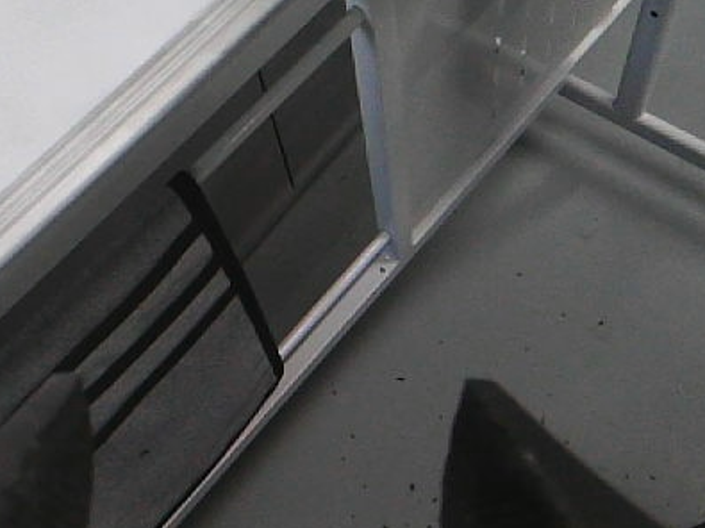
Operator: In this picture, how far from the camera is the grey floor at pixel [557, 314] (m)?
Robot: 1.152
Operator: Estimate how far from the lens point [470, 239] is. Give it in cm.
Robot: 120.7
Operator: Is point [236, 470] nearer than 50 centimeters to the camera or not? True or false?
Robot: false
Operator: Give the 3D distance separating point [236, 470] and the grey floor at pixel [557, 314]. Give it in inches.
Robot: 17.5
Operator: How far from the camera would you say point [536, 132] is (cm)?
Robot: 127.4
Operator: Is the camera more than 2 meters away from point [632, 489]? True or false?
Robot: false
